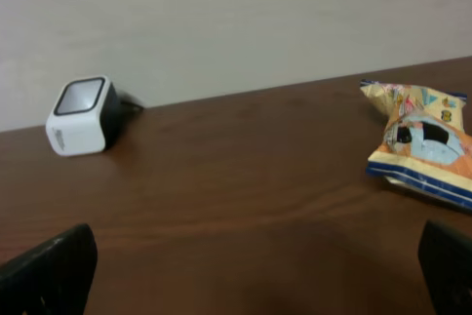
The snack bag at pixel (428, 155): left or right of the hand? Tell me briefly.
Easy: right.
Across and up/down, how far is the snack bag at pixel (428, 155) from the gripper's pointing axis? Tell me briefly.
Move 153 mm to the right and 58 mm down.
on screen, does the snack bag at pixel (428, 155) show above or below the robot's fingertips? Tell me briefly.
The snack bag at pixel (428, 155) appears above the robot's fingertips in the photo.
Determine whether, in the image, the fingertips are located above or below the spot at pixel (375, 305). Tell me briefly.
The fingertips appear above the spot at pixel (375, 305) in the image.
